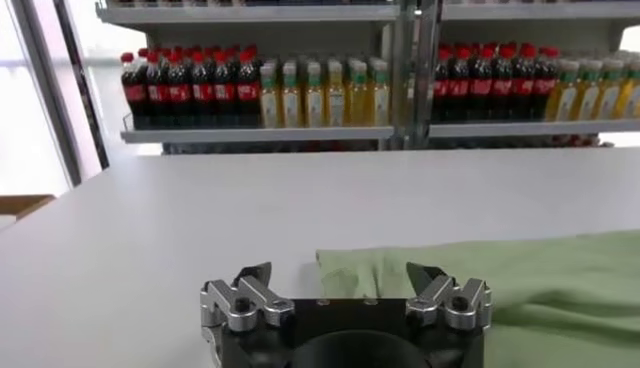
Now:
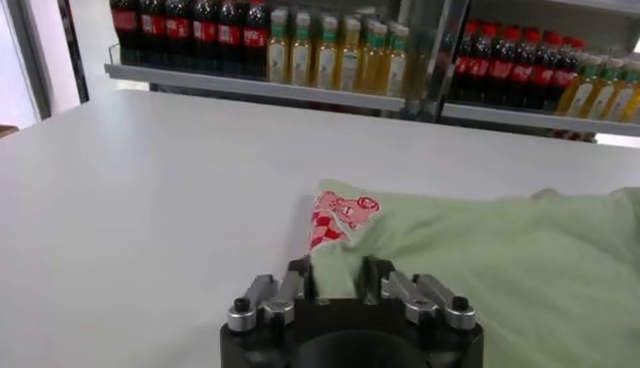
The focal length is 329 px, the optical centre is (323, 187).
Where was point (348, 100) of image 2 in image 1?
[340, 135]
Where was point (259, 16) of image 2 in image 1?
[249, 72]
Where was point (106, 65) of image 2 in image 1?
[122, 133]
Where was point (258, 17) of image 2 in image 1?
[248, 73]
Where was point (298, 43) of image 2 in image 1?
[287, 90]
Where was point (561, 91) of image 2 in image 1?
[545, 99]
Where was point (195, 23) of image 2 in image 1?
[194, 86]
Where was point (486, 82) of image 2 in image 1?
[469, 100]
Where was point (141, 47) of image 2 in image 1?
[150, 113]
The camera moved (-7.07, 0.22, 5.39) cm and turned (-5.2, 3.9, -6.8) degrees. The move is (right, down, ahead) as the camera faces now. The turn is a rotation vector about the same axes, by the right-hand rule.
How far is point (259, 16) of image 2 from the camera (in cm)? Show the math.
Same point in image 1: (249, 72)
Lens distortion: small
With the camera's turn undone = (249, 72) rotated by (5.2, -3.9, 6.8) degrees = (239, 25)
Parallax in x = 239 - 259 = -20 px
Pixels from centre = 239 - 323 = -84 px
Depth = (focal length × move right - pixels from centre × move ahead) / parallax = (329 × (-7.07) - (-84) × 5.39) / (-20) = (-2326.03 - (-452.76)) / (-20) = -1873.27 / (-20) = 93.7 cm
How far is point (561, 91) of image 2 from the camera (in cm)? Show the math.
Same point in image 1: (545, 99)
Lens distortion: small
With the camera's turn undone = (545, 99) rotated by (5.2, -3.9, 6.8) degrees = (529, 96)
Parallax in x = 529 - 561 = -32 px
Pixels from centre = 529 - 323 = 206 px
Depth = (focal length × move right - pixels from centre × move ahead) / parallax = (329 × (-7.07) - 206 × 5.39) / (-32) = (-2326.03 - 1110.34) / (-32) = -3436.37 / (-32) = 107.4 cm
